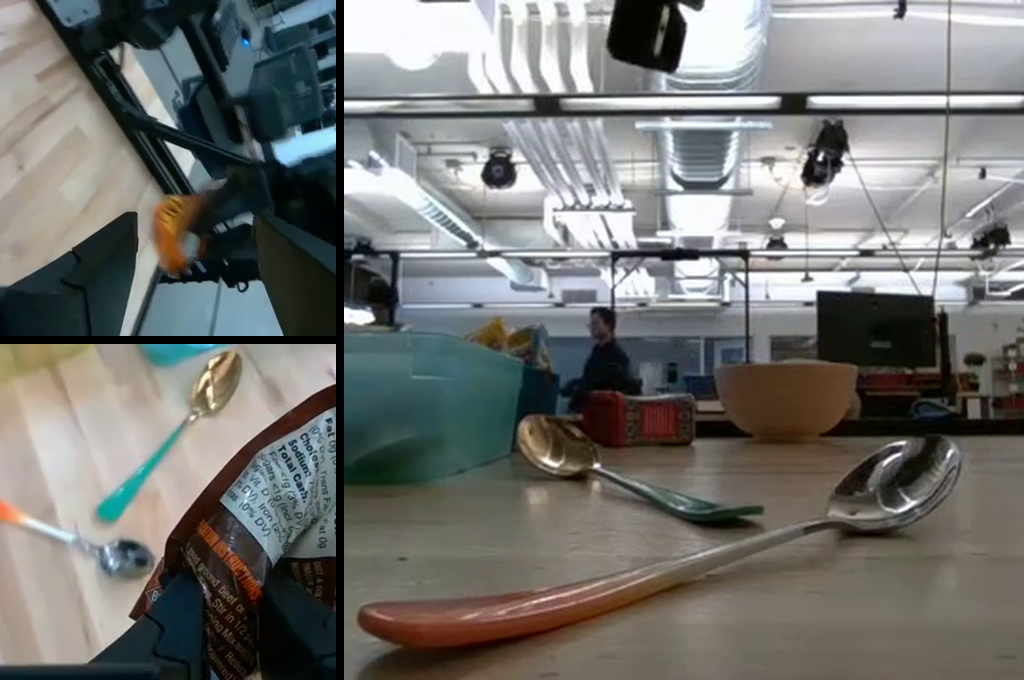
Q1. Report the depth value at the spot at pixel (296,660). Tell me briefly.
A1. About 2.6 in from the camera.

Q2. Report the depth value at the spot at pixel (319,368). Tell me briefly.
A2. About 15.6 in from the camera.

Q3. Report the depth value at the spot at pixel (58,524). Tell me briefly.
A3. About 13.3 in from the camera.

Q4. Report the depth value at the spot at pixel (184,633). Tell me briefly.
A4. About 2.7 in from the camera.

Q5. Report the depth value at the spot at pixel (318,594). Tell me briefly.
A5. About 4.1 in from the camera.

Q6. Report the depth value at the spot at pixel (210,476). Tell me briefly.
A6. About 13.9 in from the camera.

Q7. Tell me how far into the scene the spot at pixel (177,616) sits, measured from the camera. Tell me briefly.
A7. About 2.9 in.

